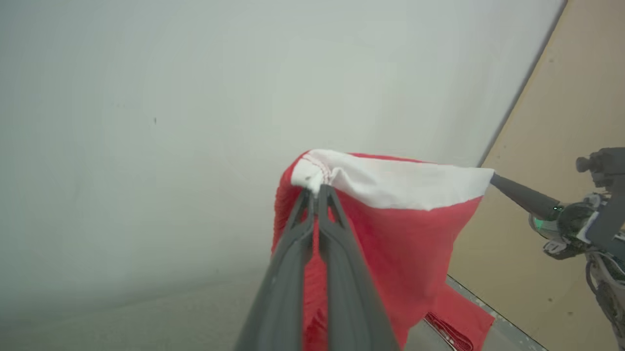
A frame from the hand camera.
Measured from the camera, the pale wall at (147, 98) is thirty-four centimetres away.
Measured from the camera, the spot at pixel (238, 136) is forty-four centimetres away.
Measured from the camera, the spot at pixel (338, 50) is forty-eight centimetres away.
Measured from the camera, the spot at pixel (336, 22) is forty-five centimetres away.
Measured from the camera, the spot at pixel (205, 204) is forty-six centimetres away.
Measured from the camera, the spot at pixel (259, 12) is thirty-eight centimetres away.
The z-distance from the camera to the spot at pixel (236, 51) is thirty-eight centimetres.
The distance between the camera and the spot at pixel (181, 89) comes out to thirty-six centimetres.
